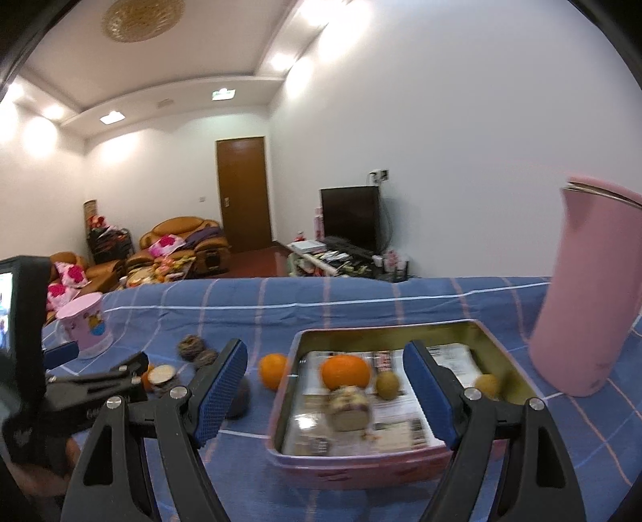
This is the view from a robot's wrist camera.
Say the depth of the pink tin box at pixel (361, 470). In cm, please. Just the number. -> 11.1
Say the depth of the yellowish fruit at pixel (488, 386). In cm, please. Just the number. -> 17.2
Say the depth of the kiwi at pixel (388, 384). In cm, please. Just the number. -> 20.0
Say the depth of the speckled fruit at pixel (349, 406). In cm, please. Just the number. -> 16.8
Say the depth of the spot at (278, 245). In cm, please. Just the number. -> 444.1
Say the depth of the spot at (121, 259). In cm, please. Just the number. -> 278.0
